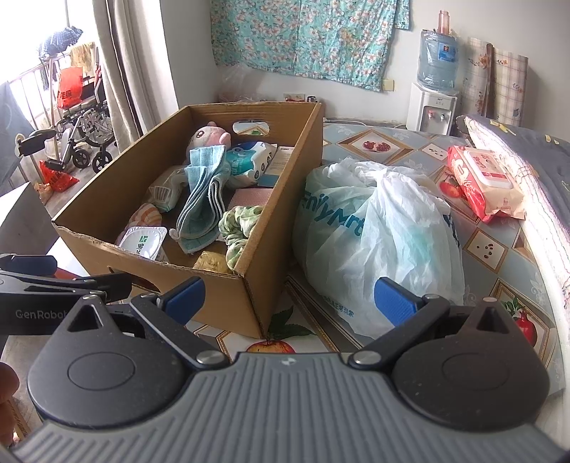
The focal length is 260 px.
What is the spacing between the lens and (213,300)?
0.753ft

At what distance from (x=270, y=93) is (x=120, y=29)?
1142mm

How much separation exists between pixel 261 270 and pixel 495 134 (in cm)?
61.9

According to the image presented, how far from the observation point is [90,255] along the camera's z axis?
254mm

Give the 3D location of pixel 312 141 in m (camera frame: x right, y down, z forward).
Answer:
(0.037, -0.110, 0.390)

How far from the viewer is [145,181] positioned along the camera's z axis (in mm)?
424

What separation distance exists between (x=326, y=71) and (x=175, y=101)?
98.7 centimetres

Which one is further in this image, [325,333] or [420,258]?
[325,333]

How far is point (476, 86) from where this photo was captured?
1.24 m

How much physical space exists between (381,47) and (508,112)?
3.107ft

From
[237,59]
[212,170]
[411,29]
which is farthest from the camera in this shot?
[237,59]

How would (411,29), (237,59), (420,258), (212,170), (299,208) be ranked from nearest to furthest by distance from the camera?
(420,258) → (299,208) → (212,170) → (411,29) → (237,59)

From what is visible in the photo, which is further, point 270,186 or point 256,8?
point 256,8

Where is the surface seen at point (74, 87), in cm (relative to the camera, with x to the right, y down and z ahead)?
(-151.8, -90.3, 128.7)

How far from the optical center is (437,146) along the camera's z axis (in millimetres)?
567

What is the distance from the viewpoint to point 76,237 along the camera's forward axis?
23.4 centimetres

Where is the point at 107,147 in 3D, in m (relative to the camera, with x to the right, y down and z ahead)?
(-1.310, -0.484, 1.576)

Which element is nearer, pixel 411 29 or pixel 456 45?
pixel 456 45

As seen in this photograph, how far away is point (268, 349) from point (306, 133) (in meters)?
0.28

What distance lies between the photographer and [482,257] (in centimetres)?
32.1

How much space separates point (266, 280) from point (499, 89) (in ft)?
6.14

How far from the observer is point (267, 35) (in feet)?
4.88

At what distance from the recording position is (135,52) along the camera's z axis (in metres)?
1.15
